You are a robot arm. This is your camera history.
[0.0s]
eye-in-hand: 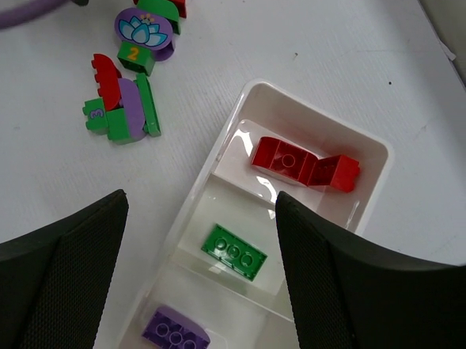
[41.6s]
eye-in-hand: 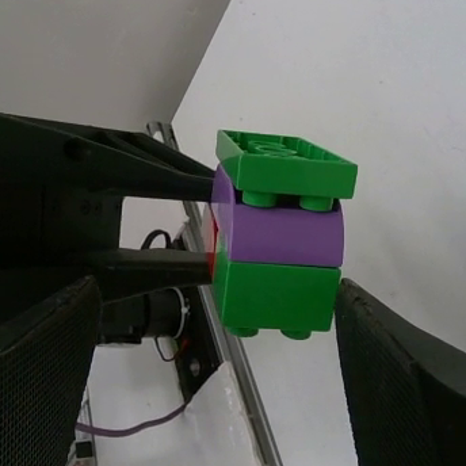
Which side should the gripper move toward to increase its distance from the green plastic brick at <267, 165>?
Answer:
left
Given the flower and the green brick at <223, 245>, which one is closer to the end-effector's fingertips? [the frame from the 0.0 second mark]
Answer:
the green brick
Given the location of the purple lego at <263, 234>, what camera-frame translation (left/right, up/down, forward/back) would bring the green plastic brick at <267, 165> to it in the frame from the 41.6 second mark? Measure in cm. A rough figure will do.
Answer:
0 cm to the left, 2 cm down, 1 cm forward
